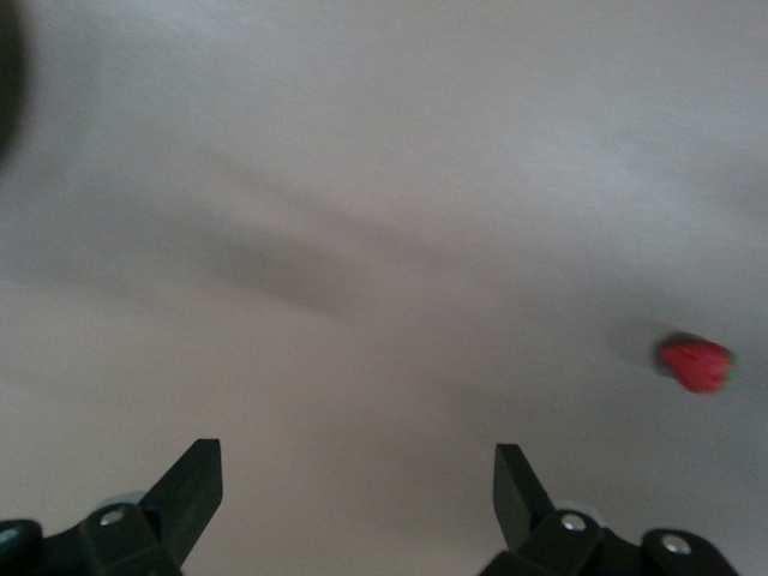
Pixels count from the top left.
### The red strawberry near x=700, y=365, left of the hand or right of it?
right

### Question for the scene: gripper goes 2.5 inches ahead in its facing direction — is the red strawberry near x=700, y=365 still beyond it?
yes

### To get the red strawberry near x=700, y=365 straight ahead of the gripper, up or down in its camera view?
up

